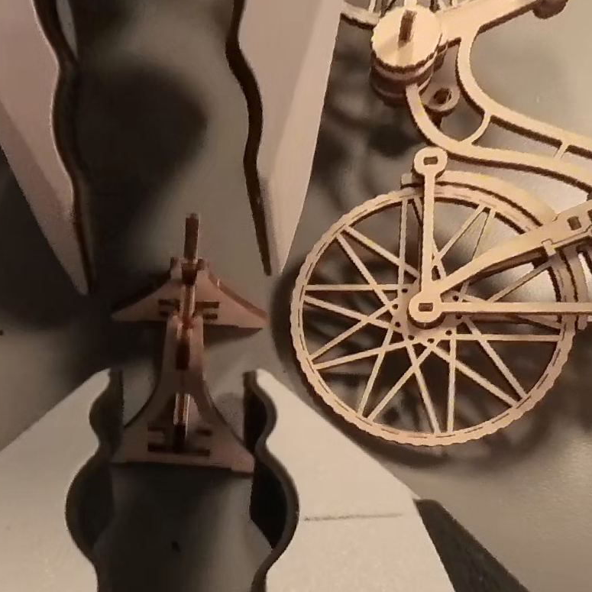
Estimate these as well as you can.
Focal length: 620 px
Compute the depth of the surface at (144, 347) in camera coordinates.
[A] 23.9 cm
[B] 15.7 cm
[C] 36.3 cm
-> B
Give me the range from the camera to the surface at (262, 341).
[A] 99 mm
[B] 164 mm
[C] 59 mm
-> B
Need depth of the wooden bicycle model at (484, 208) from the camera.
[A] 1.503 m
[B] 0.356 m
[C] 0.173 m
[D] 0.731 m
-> C
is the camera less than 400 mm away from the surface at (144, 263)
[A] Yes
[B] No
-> A
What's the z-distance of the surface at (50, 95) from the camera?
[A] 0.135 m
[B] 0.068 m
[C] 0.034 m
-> A
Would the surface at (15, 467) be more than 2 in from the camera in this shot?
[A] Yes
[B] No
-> A
